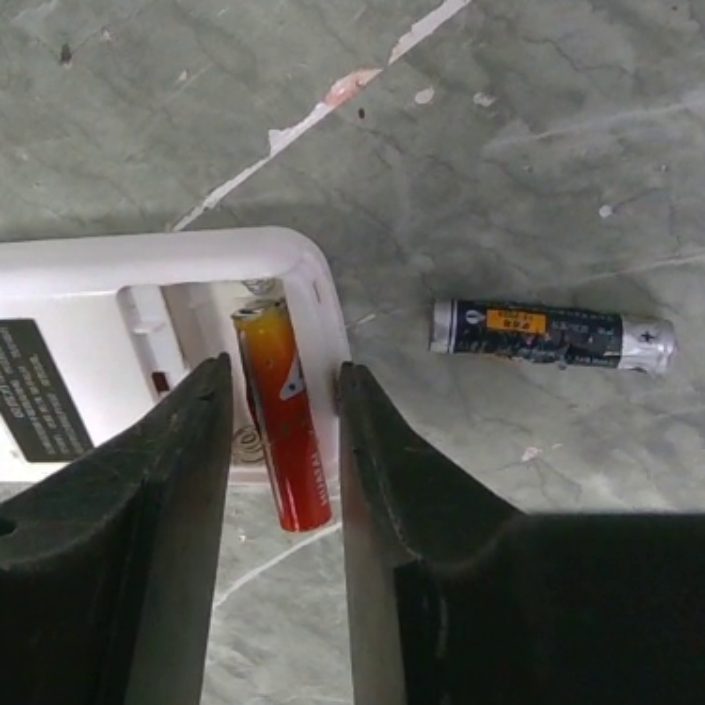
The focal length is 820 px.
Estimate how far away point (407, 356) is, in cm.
16.0
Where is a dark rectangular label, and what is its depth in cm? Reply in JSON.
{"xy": [2, 343], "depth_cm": 14.9}
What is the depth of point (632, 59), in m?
0.121
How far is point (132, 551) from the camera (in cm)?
7.3
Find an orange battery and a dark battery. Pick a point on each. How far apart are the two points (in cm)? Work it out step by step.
Orange battery: at (267, 348), depth ≈ 14.4 cm
Dark battery: at (529, 333), depth ≈ 14.2 cm
Gap across the image ≈ 4.6 cm
Depth gap = 14.4 - 14.2 = 0.2 cm
Distance = √(gap across the image² + depth gap²) = √(4.6² + 0.2²) = 4.6 cm
